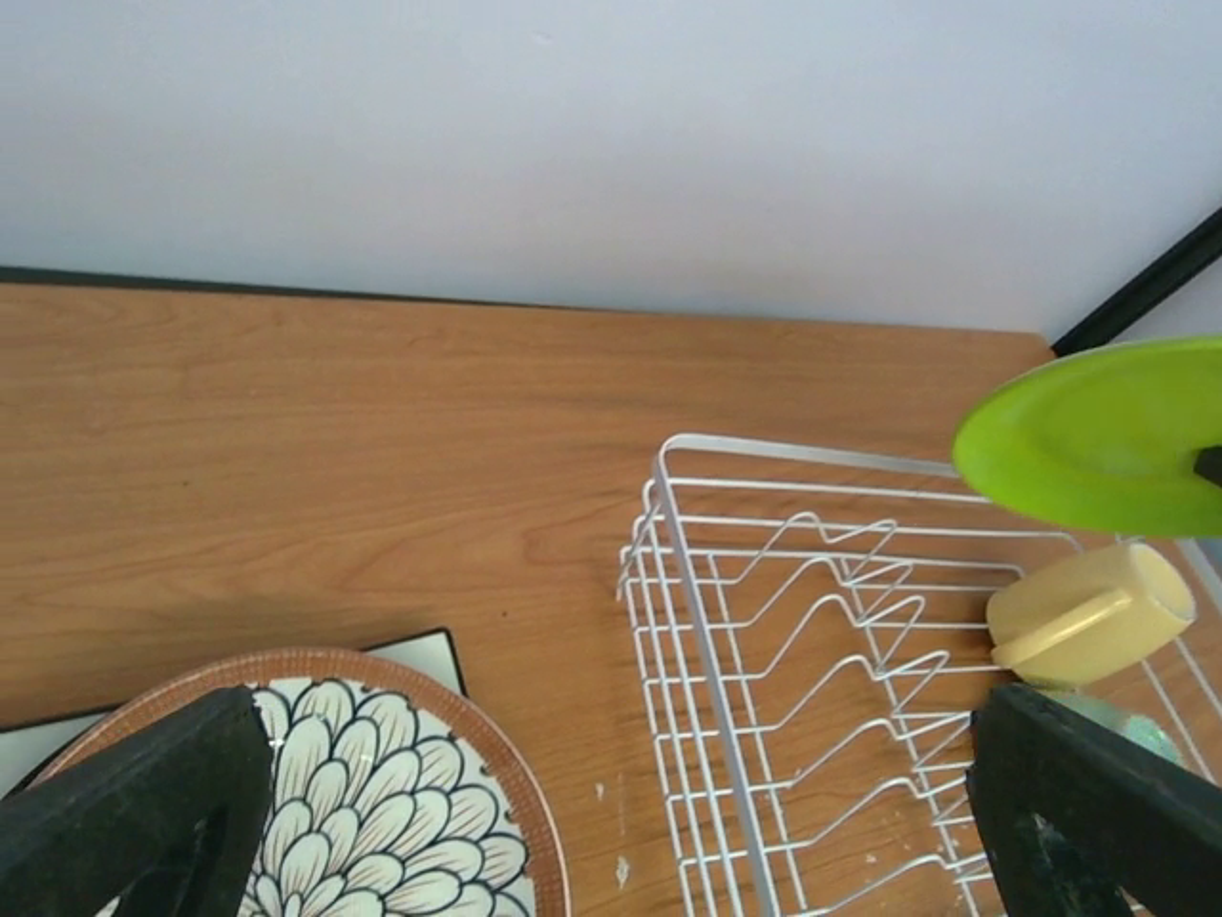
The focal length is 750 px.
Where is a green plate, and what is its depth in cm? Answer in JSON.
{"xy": [1089, 444], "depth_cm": 30.4}
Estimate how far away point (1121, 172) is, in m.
0.645
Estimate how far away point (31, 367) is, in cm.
39.8
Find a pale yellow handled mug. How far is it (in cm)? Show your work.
Location: (1089, 616)
Edge pixels: (993, 658), (1179, 575)
Span in the image = sqrt((1179 - 993)^2 + (658 - 575)^2) = 204 px
Real span: about 13.0 cm
Distance = focal length * real span / span in the image = 750 * 13.0 / 204 = 47.8 cm
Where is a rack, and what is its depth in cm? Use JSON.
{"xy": [825, 755], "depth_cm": 40.8}
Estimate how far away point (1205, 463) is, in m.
0.286
